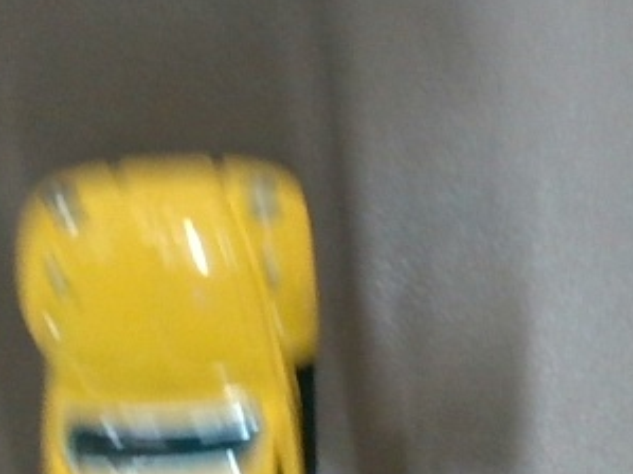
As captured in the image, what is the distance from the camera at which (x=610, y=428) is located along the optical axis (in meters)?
0.155

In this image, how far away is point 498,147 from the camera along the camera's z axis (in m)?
0.144

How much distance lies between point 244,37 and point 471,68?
39 millimetres

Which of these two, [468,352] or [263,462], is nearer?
[263,462]

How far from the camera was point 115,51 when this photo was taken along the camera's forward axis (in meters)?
0.140

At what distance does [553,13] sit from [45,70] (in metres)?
0.088

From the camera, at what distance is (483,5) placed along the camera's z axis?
14.0 cm

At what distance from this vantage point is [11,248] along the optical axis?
0.147 m

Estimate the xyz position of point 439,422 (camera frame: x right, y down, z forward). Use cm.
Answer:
(2.3, 3.5, 15.5)

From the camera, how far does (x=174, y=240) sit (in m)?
0.118

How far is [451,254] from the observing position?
0.148 metres

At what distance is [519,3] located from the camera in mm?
140

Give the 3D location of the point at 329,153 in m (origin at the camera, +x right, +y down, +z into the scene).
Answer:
(0.002, -0.015, 0.144)

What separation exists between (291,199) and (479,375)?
53mm

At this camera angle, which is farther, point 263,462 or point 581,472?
point 581,472

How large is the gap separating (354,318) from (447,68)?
0.155ft

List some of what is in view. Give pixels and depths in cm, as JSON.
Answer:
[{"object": "yellow beetle car", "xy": [174, 439], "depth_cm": 11.4}]
